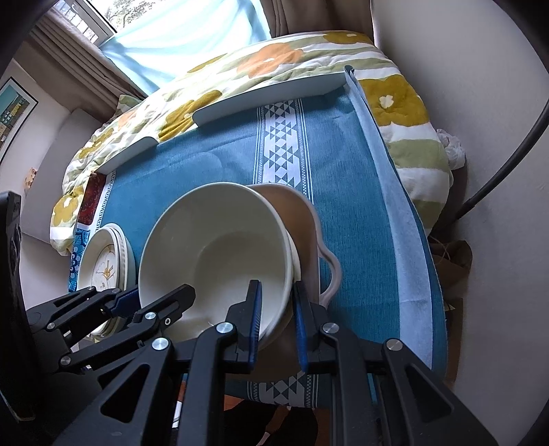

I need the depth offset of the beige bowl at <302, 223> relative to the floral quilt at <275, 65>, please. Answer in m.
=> That's about -0.489 m.
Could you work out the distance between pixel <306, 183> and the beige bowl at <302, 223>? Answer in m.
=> It's about 0.097 m.
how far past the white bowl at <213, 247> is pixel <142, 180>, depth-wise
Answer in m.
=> Roughly 0.173 m farther from the camera.
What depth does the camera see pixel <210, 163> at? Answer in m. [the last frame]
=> Maybe 0.287 m.
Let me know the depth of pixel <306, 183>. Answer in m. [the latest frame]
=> The depth is 0.227 m.
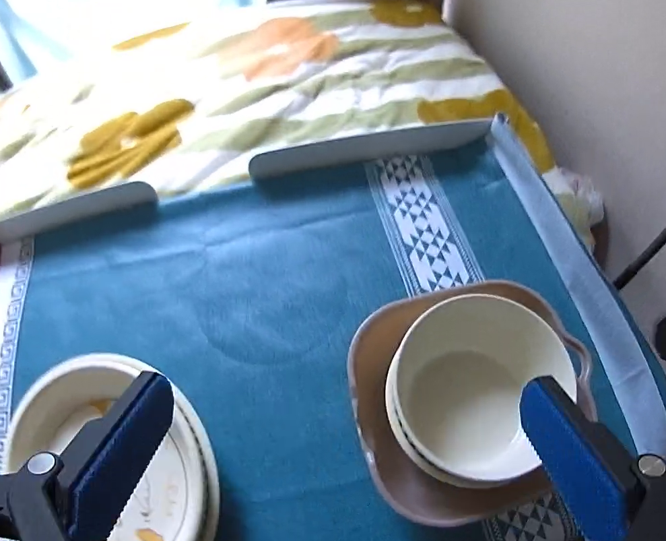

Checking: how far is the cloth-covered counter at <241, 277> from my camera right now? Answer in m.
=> The camera is 0.360 m from the cloth-covered counter at <241, 277>.
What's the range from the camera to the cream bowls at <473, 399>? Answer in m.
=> The cream bowls at <473, 399> sit about 0.255 m away.
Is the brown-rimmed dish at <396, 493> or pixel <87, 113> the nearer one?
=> The brown-rimmed dish at <396, 493>.
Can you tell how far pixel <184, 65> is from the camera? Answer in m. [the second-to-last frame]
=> It's roughly 1.034 m from the lens.
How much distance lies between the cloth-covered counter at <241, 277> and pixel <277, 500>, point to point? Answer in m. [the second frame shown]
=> Looks like 0.189 m.
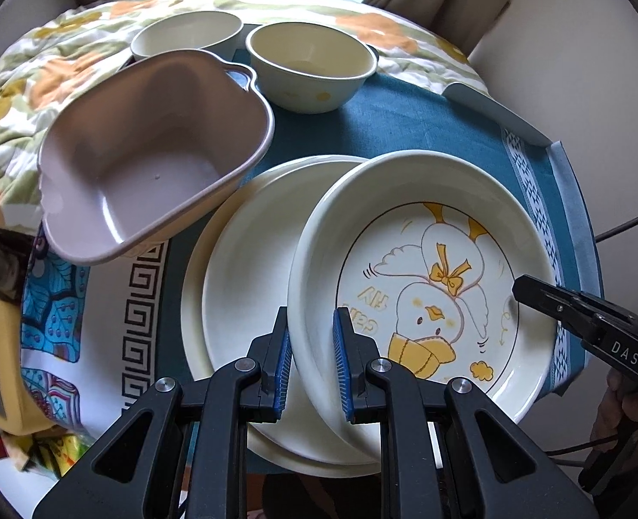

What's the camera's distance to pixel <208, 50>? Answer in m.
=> Roughly 0.151 m from the viewpoint.
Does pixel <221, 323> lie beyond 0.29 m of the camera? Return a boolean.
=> False
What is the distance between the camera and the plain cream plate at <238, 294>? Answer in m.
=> The depth is 0.130 m.
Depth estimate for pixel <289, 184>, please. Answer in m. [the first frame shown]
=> Close to 0.233 m.
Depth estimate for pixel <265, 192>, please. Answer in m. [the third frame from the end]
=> Looks like 0.161 m.
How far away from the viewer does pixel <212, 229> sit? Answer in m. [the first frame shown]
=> It's roughly 0.161 m from the lens.
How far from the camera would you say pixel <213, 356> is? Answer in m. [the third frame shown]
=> The camera is 0.113 m from pixel <213, 356>.
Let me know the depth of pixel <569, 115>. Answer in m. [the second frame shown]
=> 0.763 m.
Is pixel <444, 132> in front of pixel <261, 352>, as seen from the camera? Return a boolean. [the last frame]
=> False
